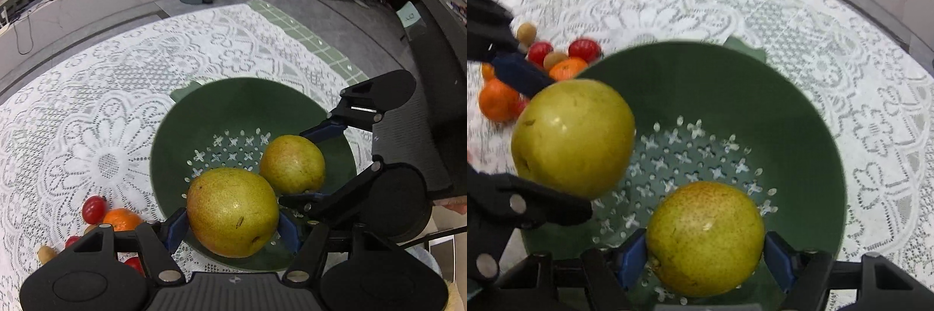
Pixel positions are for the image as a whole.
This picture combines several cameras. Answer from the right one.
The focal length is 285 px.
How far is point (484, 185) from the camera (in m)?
0.067
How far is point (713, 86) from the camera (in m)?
0.211
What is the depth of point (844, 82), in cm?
30.5
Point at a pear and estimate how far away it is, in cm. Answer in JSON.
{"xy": [705, 237], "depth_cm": 11.5}
